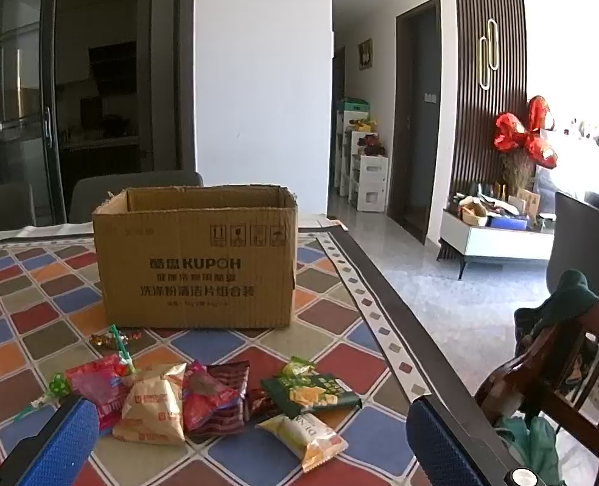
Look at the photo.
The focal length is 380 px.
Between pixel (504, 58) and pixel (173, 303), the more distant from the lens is pixel (504, 58).
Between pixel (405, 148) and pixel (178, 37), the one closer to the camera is pixel (178, 37).
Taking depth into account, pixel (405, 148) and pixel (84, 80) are 330 centimetres apart.
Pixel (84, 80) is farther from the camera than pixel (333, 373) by 273 centimetres.
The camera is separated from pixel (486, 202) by 235 centimetres.
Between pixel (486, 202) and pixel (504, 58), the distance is 115 centimetres.
